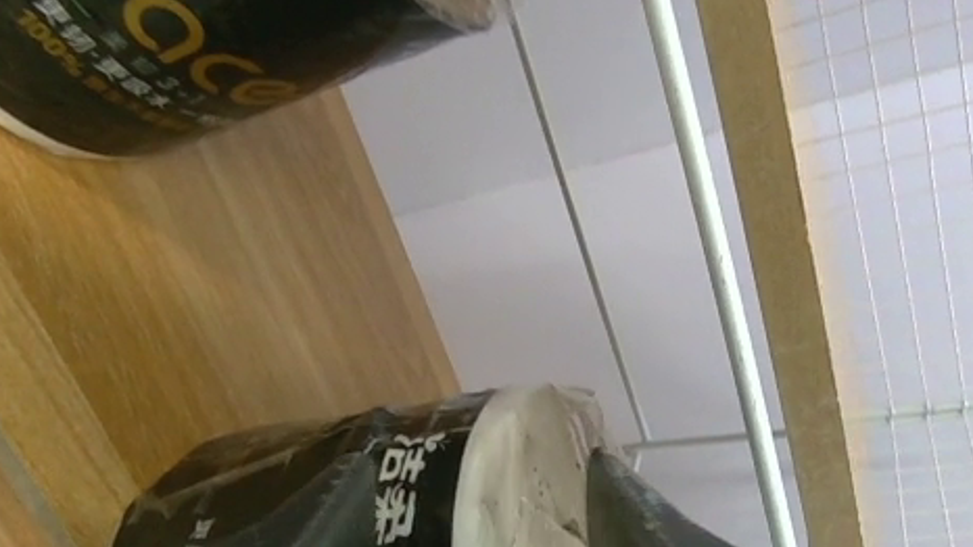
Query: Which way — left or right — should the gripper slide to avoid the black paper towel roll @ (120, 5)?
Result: Right
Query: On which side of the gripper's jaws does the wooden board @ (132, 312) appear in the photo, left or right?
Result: Left
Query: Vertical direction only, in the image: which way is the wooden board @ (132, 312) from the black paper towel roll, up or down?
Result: Down
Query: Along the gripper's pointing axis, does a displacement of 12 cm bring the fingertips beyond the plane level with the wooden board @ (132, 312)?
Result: Yes
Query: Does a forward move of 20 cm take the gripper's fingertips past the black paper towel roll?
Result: Yes
